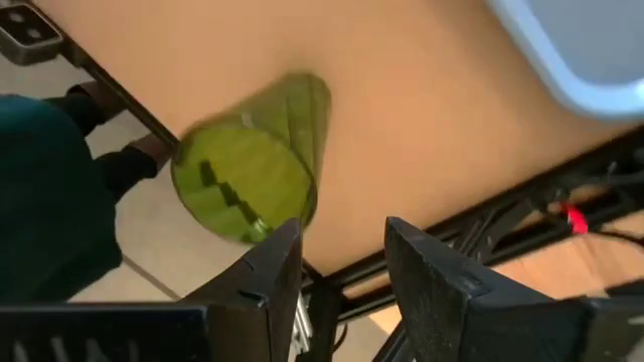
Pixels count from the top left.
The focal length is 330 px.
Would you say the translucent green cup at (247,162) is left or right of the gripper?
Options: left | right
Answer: left
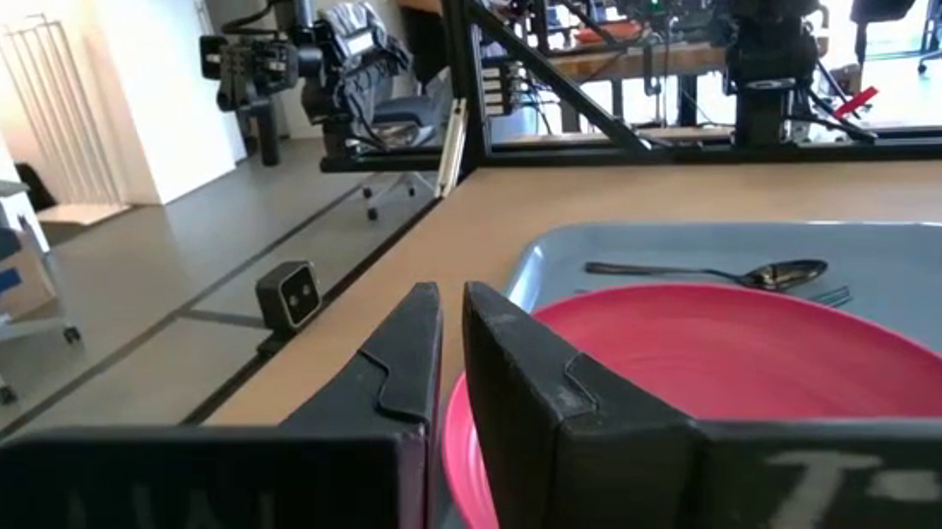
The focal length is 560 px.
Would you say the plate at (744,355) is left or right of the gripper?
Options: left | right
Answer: right
